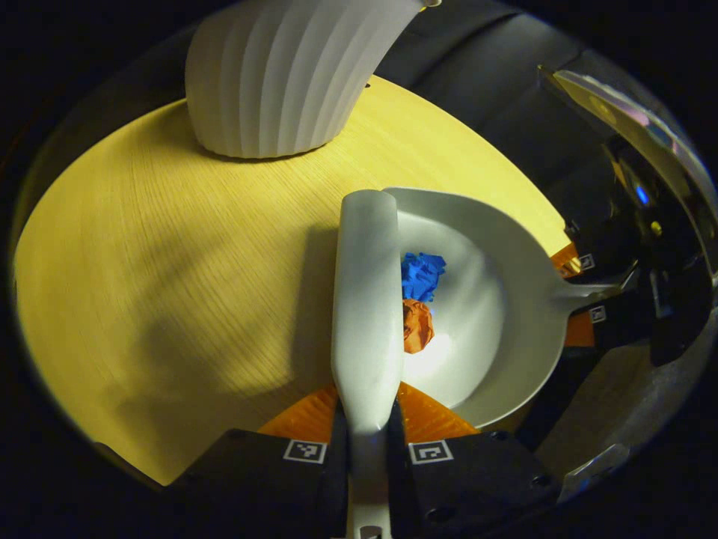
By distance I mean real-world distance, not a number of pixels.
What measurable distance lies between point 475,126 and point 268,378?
2.926 ft

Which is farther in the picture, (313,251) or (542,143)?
(542,143)

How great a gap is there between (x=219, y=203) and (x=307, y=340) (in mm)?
142

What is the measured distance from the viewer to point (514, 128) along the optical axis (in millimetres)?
499

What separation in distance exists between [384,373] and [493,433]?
6.1cm

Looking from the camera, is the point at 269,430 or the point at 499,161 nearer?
the point at 269,430

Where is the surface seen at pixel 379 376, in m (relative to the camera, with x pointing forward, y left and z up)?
(0.100, -0.009, -0.056)

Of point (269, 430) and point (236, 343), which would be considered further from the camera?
point (236, 343)

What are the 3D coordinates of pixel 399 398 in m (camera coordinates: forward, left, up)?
(0.111, -0.021, -0.079)

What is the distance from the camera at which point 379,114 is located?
271 millimetres

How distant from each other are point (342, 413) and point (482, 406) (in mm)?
113

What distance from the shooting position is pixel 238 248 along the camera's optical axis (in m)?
0.16

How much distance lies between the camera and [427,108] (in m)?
0.32

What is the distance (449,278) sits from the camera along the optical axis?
0.18m

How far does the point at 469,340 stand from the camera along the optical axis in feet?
0.57

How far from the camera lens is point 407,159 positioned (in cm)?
24.6

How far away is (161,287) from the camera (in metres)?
0.13

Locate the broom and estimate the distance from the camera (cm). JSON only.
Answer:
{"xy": [366, 300], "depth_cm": 11.4}
